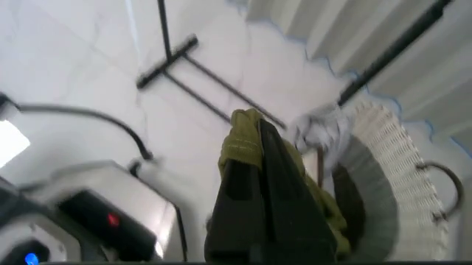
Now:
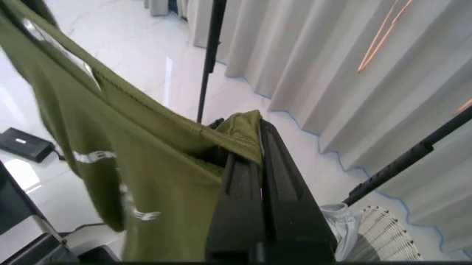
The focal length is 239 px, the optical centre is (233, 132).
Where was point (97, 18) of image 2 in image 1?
out of view
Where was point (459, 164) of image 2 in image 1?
[460, 47]
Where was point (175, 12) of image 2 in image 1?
out of view
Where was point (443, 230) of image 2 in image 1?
[434, 121]
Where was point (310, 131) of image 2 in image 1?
[294, 36]
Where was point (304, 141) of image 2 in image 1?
[290, 50]
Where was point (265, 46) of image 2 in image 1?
out of view
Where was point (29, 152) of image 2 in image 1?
out of view
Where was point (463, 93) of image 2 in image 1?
out of view
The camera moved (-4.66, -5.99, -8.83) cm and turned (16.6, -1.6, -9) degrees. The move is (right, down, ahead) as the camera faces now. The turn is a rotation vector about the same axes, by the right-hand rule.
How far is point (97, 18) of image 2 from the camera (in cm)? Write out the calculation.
Match in image 1: out of view, so can't triangulate
Depth by eye ≈ 180.7 cm
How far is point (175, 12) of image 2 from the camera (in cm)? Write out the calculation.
Match in image 1: out of view, so can't triangulate
Depth by eye ≈ 206.8 cm
